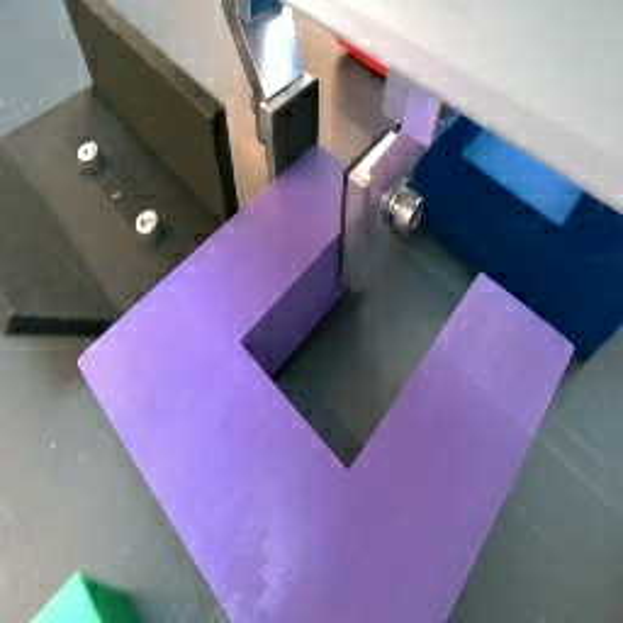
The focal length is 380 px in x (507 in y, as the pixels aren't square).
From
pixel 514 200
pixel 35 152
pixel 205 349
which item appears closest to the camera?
pixel 205 349

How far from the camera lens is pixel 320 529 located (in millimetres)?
85

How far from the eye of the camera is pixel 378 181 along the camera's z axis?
0.110m

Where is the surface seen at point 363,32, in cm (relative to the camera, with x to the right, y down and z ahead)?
(1.1, -4.0, 7.3)

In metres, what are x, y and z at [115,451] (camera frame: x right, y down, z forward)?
(-0.065, 0.037, 0.131)

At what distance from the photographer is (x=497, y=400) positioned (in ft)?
0.326

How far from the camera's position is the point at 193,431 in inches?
3.77

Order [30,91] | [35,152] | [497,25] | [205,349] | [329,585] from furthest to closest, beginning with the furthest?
[30,91] → [35,152] → [205,349] → [329,585] → [497,25]

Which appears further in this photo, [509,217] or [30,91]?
[30,91]

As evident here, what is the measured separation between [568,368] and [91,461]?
0.177 m

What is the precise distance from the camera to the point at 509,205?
139 millimetres

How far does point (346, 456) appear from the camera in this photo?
13.0cm

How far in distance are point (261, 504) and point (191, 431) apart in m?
0.023

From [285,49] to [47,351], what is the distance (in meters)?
0.124

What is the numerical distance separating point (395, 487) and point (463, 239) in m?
0.103

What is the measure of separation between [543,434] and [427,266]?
0.066 metres

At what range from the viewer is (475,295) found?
4.52 inches

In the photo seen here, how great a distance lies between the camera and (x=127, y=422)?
0.097 m

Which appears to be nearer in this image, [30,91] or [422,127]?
[422,127]

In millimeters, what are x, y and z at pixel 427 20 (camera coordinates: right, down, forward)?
(21, -37, 64)

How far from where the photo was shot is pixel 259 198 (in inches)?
5.29

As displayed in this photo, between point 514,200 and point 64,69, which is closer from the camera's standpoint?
point 514,200

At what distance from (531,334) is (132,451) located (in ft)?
0.361
